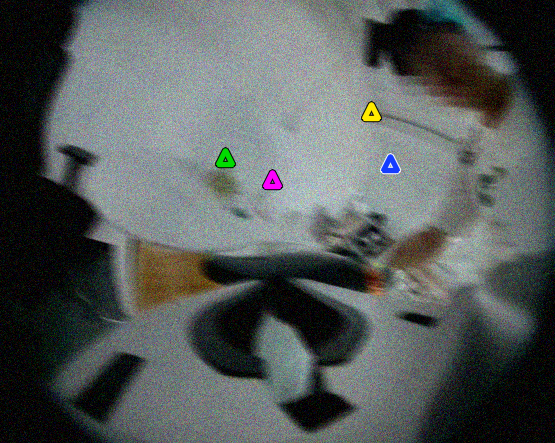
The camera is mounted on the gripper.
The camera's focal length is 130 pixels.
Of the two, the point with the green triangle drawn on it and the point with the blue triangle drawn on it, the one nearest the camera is the point with the green triangle drawn on it.
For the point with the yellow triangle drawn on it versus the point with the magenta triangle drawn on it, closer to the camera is the point with the magenta triangle drawn on it.
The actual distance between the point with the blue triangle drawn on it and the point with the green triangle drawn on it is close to 3022 millimeters.
